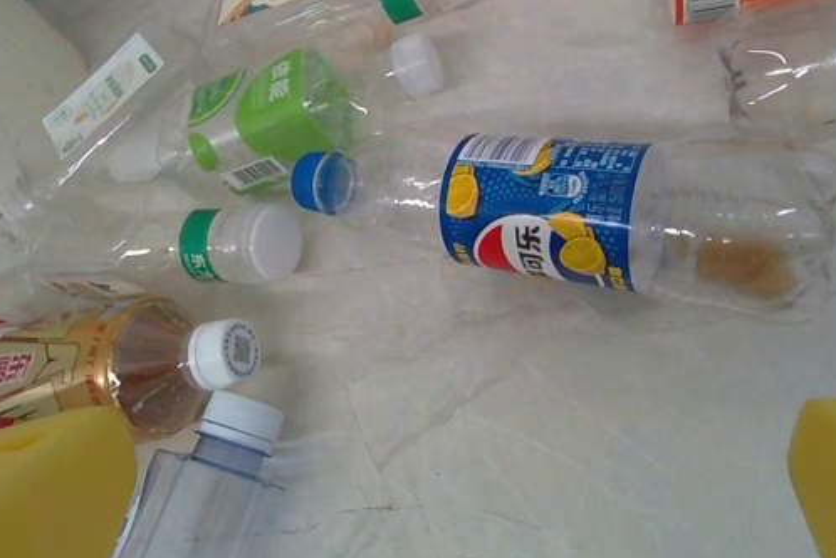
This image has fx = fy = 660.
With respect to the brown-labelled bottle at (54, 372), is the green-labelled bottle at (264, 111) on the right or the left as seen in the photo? right
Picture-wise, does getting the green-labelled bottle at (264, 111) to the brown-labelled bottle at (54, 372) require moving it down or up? down
